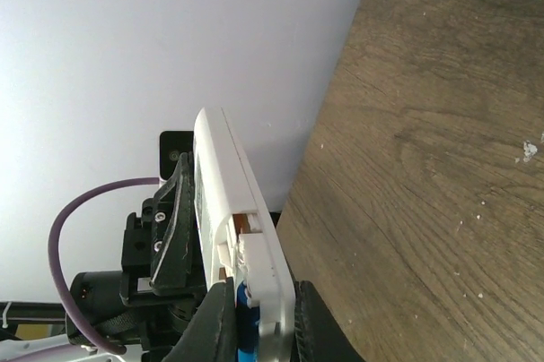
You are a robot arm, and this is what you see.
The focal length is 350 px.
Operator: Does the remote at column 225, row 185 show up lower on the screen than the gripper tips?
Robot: No.
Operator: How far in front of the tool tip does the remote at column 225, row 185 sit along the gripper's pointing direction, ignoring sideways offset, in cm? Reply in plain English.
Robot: 2.8 cm in the pointing direction.
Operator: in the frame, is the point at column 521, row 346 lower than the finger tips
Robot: Yes.
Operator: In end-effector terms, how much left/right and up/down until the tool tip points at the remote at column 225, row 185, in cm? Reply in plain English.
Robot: That's 1.8 cm to the left and 2.1 cm up.
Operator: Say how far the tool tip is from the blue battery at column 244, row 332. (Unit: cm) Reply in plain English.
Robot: 1.5 cm, roughly.
